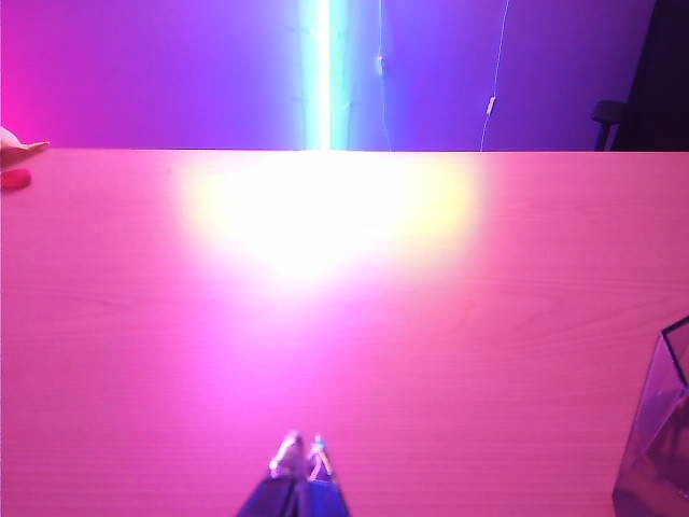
<question>Measure the mug at (659, 442) to the spot at (262, 67), straight line.
A. 365.4 cm
B. 757.1 cm
C. 176.3 cm
D. 1568.7 cm</question>
<answer>C.</answer>
<question>Camera distance of the spot at (574, 324)?
A. 21.2 cm
B. 62.1 cm
C. 36.3 cm</question>
<answer>C.</answer>
<question>Of the spot at (503, 82) and the mug at (659, 442), which is a longer way from the camera?
A. the mug at (659, 442)
B. the spot at (503, 82)</question>
<answer>B.</answer>
<question>How far is the spot at (168, 271) beyond the spot at (329, 378) as seen from the camera?
A. 10.6 cm
B. 31.7 cm
C. 18.4 cm
D. 54.8 cm</question>
<answer>A.</answer>
<question>If you measured from the camera, would the spot at (262, 67) or the spot at (579, 409) be closer?
A. the spot at (262, 67)
B. the spot at (579, 409)</question>
<answer>B.</answer>
<question>Compute the depth of the spot at (331, 16) in camera coordinates.
A. 259.1 cm
B. 106.6 cm
C. 403.9 cm
D. 166.2 cm</question>
<answer>D.</answer>
<question>Between the spot at (168, 271) and the spot at (331, 16), how far is it?
A. 43.6 cm
B. 149.9 cm
C. 80.9 cm
D. 23.6 cm</question>
<answer>B.</answer>
